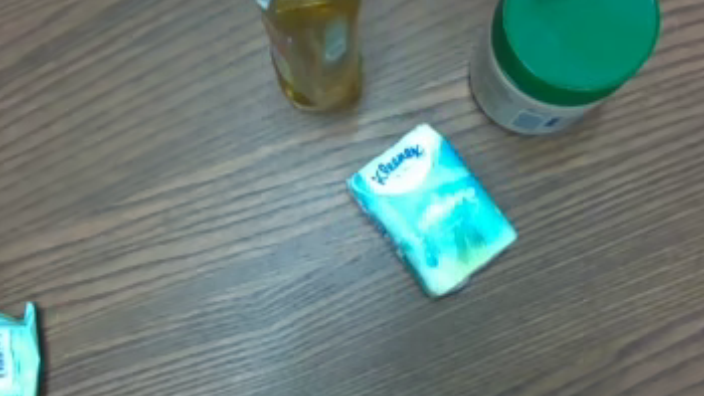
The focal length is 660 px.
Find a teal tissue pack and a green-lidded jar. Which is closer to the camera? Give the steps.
Teal tissue pack: at (421, 195), depth ≈ 32.1 cm
Green-lidded jar: at (570, 41), depth ≈ 26.9 cm
Compare the depths: 26.9 < 32.1
Closer: green-lidded jar
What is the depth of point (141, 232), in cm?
35.5
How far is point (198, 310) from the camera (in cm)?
34.9
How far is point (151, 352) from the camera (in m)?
0.348
